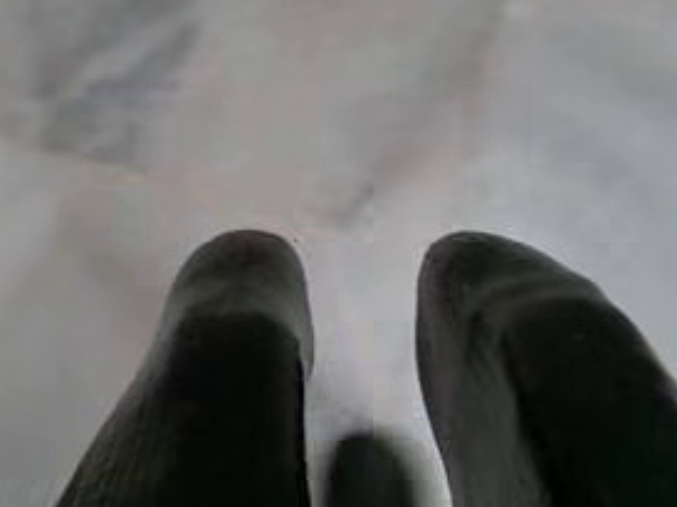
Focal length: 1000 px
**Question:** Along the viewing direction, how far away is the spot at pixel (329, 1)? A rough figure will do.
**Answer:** 28 inches

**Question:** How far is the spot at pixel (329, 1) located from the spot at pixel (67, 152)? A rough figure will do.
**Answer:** 8 inches

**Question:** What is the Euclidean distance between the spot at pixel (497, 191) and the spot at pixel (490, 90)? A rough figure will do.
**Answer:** 3 inches

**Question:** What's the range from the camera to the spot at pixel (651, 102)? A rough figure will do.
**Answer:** 28 inches

